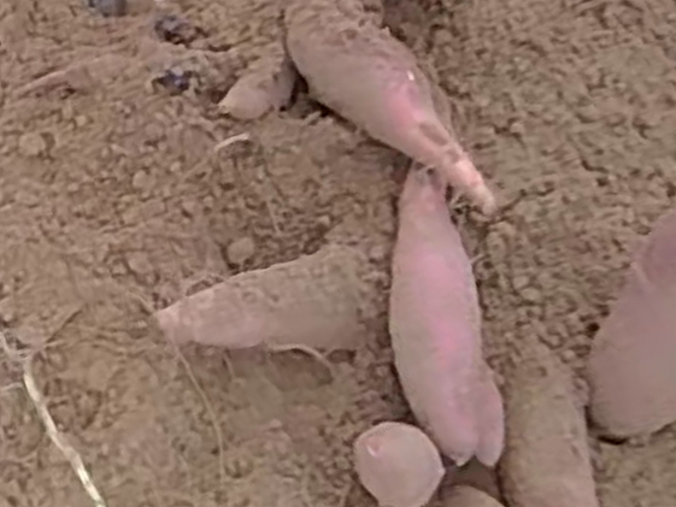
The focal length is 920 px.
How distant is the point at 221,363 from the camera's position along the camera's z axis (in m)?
0.665

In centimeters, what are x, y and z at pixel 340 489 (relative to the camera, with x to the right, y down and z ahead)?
(-0.2, 15.5, 64.1)

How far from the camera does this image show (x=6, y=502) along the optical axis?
610mm

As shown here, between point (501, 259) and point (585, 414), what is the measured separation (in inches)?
4.52

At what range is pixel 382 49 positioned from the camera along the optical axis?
67.3cm

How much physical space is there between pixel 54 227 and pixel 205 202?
0.117 meters

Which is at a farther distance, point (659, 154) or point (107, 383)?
point (659, 154)

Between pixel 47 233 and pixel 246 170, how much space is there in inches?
6.34

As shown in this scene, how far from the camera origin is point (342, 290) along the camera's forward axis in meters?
0.643

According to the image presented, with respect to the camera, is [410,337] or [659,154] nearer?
[410,337]

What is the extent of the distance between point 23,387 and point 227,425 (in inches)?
5.59

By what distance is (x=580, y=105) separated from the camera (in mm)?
773

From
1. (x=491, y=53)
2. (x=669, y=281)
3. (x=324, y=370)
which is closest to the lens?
(x=669, y=281)

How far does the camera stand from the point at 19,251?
65.3cm

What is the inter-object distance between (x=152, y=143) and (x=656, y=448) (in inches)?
16.19

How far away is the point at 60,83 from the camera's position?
0.710 meters

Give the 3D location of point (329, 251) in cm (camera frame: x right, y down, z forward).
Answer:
(-0.8, -0.2, 66.1)

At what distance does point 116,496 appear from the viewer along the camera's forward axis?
0.599 meters

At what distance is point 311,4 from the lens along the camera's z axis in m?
0.700

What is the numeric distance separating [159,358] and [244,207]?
0.144m

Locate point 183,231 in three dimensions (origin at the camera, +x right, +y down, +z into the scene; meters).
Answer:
(-0.117, -0.016, 0.690)

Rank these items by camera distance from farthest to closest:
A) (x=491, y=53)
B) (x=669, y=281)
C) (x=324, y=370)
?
(x=491, y=53), (x=324, y=370), (x=669, y=281)

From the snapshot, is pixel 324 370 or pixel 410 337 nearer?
pixel 410 337
